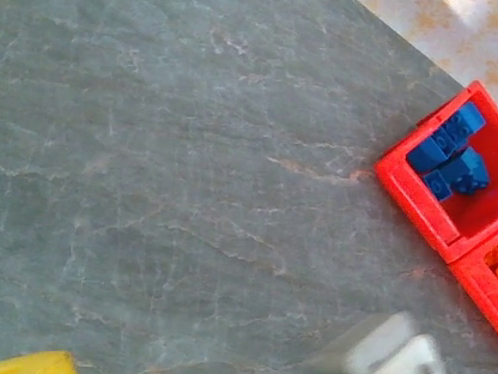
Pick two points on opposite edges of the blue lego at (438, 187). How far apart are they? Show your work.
Real size: about 3.2 cm
Edge pixels: (429, 173), (445, 198)
Apparent size = sqrt((445 - 429)^2 + (198 - 173)^2) = 30 px
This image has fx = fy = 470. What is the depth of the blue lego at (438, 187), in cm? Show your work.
Depth = focal length * real size / apparent size = 470 * 3.2 / 30 = 50.1 cm
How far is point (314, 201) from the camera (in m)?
0.422
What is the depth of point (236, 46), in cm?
44.9
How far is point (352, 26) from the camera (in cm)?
57.9
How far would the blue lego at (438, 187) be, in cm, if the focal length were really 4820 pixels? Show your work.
Depth = focal length * real size / apparent size = 4820 * 3.2 / 30 = 514.1 cm
